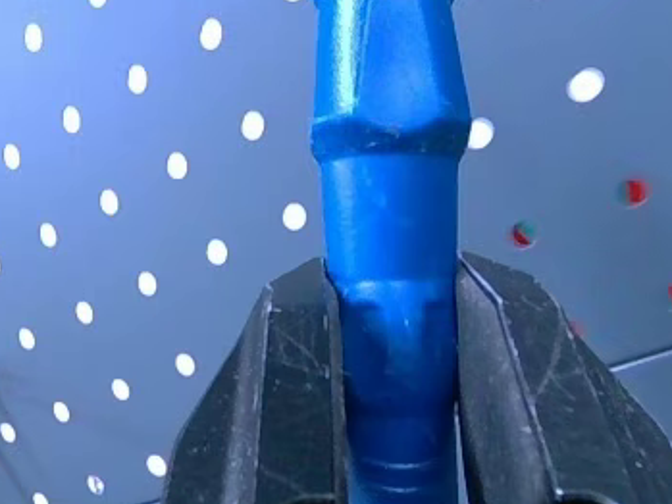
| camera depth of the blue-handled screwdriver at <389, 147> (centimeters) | 9 |
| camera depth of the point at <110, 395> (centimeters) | 23 |
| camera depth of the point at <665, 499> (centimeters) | 6 |
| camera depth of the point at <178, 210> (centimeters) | 20 |
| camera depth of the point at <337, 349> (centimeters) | 8 |
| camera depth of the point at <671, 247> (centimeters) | 17 |
